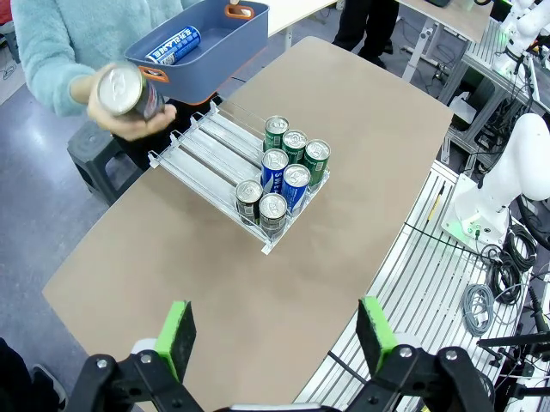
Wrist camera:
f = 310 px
### Depth reading at point (216, 330)?
58.4 cm.

### In the actual world, point (426, 348) is how far from point (137, 395)?
82.3 cm.

### Tell me if point (113, 53) is nearer to the camera than 100 cm.
Yes.

### i need the depth for point (426, 348)
70.3 cm.

### Now find how far point (113, 53) is from point (508, 245).
126.5 cm.

### If I drew a straight line from point (432, 244) to point (488, 130), how long would it be?
154.7 cm.

### Distance from camera: which is greater, point (488, 130) or point (432, 244)?
Point (488, 130).

### I want to know how far point (137, 395) is from the camera.
8.7 cm.

